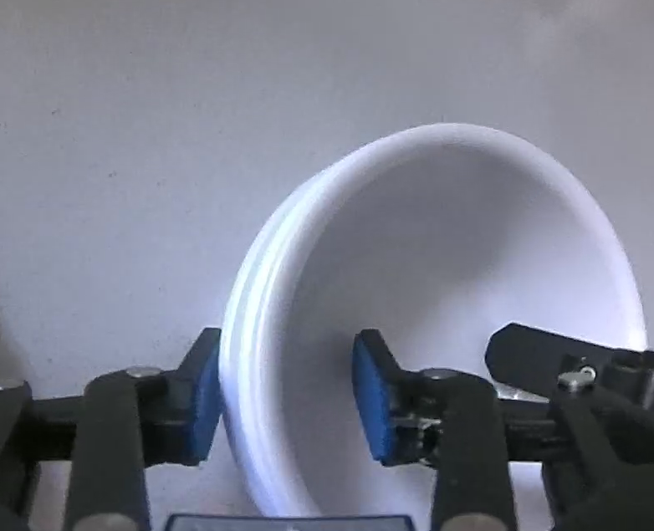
The camera depth at the point at x=22, y=264 is 16.4 cm.
The camera depth at the point at x=90, y=472 is 7.3 cm.
The camera depth at the point at x=472, y=396 is 10.2 cm.
